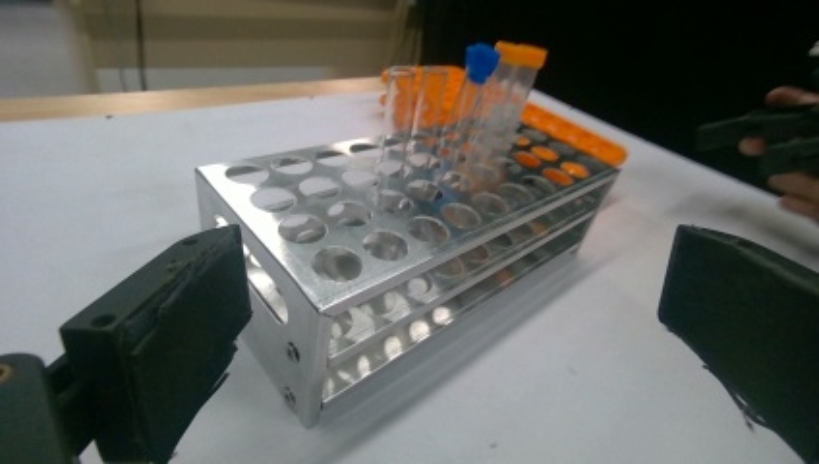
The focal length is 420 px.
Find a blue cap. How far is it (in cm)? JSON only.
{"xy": [481, 53], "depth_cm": 24.1}
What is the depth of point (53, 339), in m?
0.189
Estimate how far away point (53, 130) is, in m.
0.319
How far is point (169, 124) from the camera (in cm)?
36.4
